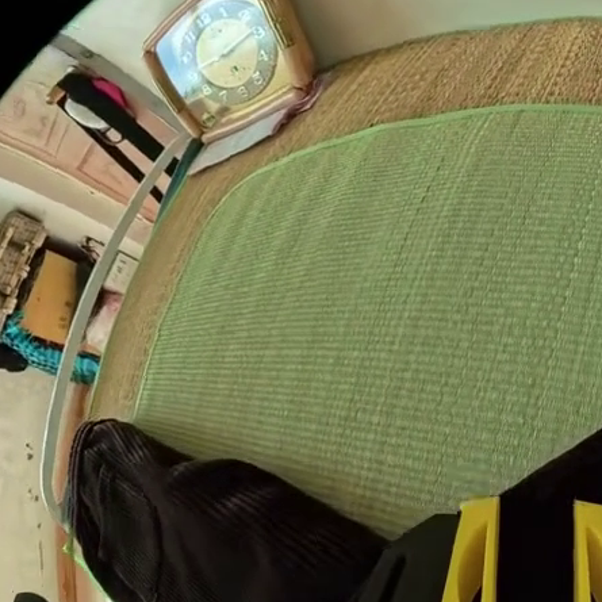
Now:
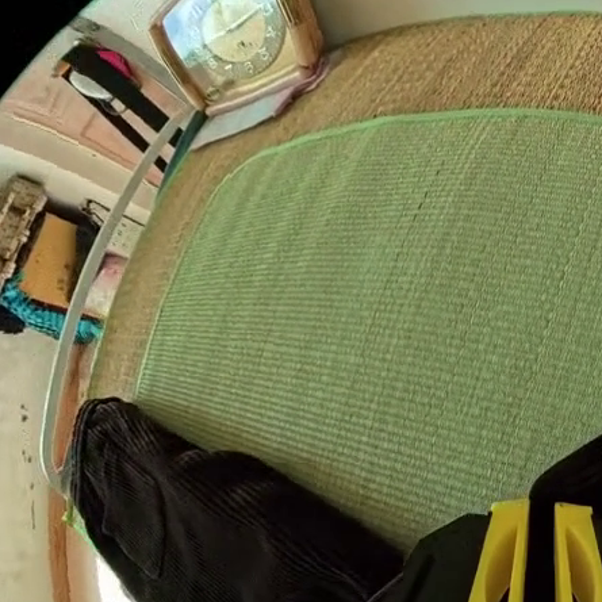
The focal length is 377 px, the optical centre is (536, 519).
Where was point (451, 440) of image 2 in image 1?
[467, 429]
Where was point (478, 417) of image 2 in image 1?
[496, 402]
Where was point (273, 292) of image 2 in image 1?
[273, 298]
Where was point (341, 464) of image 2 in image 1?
[347, 466]
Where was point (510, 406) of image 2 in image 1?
[531, 387]
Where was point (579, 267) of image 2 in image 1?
[592, 243]
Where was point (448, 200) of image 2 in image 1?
[450, 192]
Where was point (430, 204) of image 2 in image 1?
[432, 198]
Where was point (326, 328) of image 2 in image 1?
[328, 326]
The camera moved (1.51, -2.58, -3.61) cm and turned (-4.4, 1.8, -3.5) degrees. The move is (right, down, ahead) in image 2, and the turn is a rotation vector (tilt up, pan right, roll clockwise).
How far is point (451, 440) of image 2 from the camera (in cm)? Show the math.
Same point in image 1: (467, 429)
Lens distortion: small
With the camera's turn undone = (467, 429) rotated by (4.4, -1.8, 3.5) degrees = (460, 393)
Parallax in y = 393 - 440 = -47 px
Pixels from centre = 393 - 519 = -126 px
Depth = (focal length · move down - pixels from centre · move ahead) / parallax = (377 · (-2.58) - (-126) · (-3.61)) / (-47) = (-972.66 - 454.86) / (-47) = -1427.52 / (-47) = 30.4 cm
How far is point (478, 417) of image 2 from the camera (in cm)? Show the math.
Same point in image 1: (496, 402)
Lens distortion: small
With the camera's turn undone = (496, 402) rotated by (4.4, -1.8, 3.5) degrees = (491, 366)
Parallax in y = 366 - 417 = -51 px
Pixels from centre = 366 - 519 = -153 px
Depth = (focal length · move down - pixels from centre · move ahead) / parallax = (377 · (-2.58) - (-153) · (-3.61)) / (-51) = (-972.66 - 552.33) / (-51) = -1524.99 / (-51) = 29.9 cm
